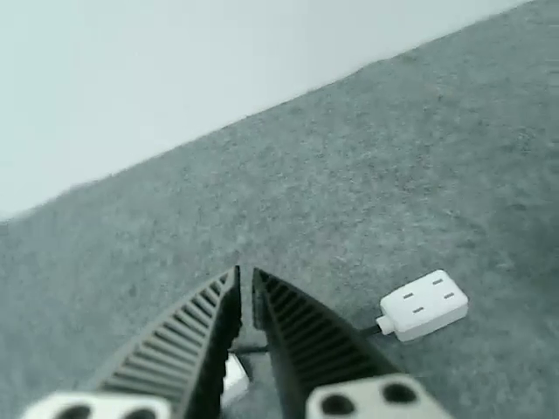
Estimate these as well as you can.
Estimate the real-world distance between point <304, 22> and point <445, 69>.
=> About 6.0 in apart.
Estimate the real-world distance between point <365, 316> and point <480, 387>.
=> About 2.9 in apart.
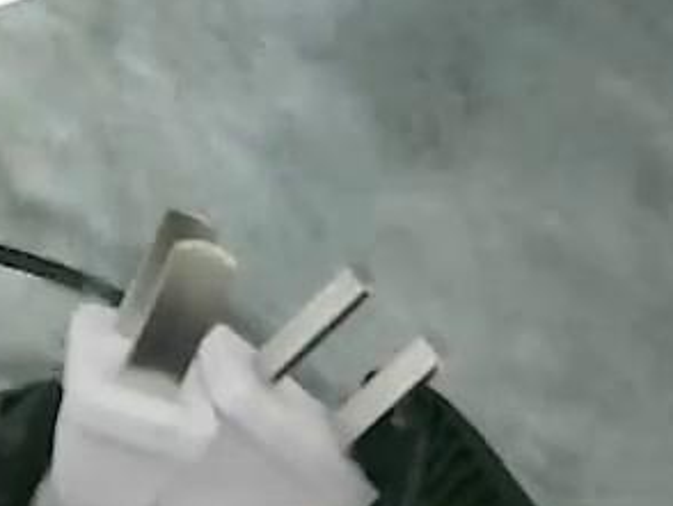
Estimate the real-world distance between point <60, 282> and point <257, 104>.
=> About 2.1 in apart.
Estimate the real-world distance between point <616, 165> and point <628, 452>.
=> About 2.6 in apart.
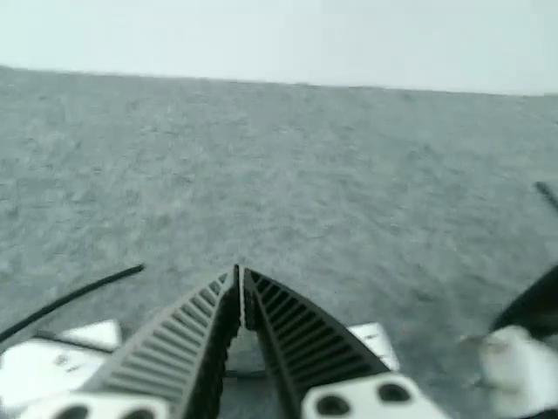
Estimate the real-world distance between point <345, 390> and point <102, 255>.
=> About 7.7 in apart.
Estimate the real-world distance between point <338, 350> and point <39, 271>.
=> About 7.8 in apart.
